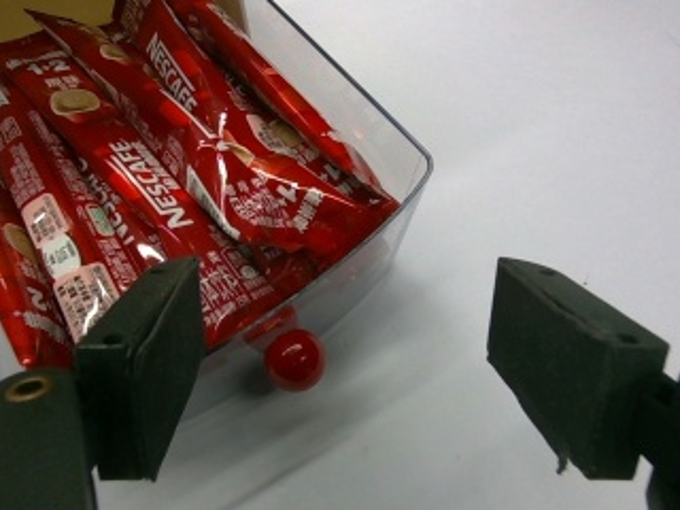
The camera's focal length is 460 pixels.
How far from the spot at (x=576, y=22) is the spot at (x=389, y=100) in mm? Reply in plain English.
Around 133 millimetres, point to point.
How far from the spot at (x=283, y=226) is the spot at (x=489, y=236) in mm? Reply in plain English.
Around 99 millimetres, point to point.
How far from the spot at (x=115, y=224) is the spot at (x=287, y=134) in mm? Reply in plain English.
Around 59 millimetres, point to point.
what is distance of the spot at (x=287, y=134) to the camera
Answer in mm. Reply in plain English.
Maybe 145 millimetres.
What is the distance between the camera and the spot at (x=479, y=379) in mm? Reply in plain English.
Depth: 158 millimetres.
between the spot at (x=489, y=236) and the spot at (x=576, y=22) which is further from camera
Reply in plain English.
The spot at (x=576, y=22) is farther.
